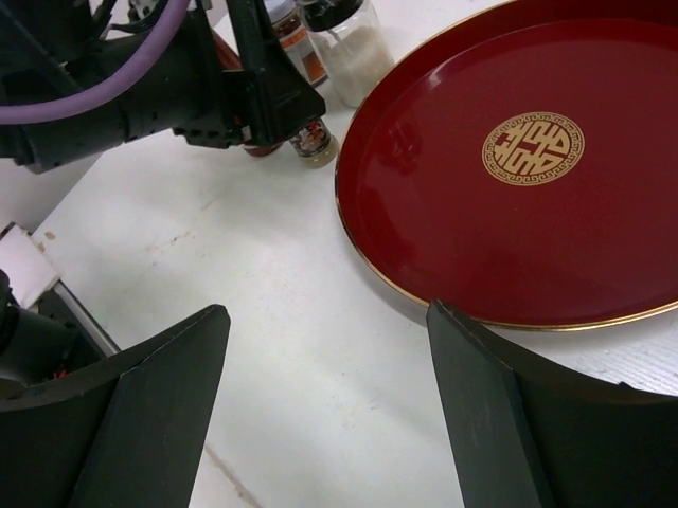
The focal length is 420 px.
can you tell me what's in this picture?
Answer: a robot gripper's view of a worn white tabletop with a round dark red tray with a gold emblem, a few small seasoning-type jars, and part of a black robot arm with a purple cable.
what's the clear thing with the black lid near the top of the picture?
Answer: a clear jar or shaker
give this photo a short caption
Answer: robot arm beside a red tray and jars
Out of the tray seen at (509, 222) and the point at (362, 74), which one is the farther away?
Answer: point at (362, 74)
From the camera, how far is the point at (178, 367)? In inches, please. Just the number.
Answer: 4.1
